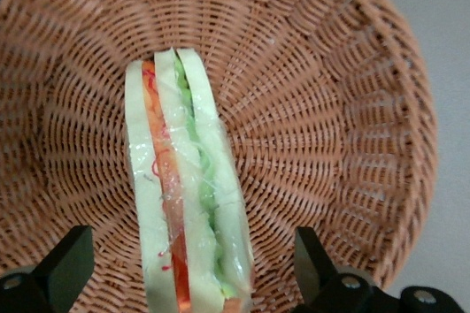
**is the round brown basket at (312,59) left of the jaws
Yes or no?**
No.

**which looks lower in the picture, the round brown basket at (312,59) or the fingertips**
The fingertips.

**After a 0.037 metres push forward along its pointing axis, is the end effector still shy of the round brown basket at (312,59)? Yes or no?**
Yes.

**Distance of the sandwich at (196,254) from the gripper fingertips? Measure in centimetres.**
1.5

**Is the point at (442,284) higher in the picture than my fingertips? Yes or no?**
No.

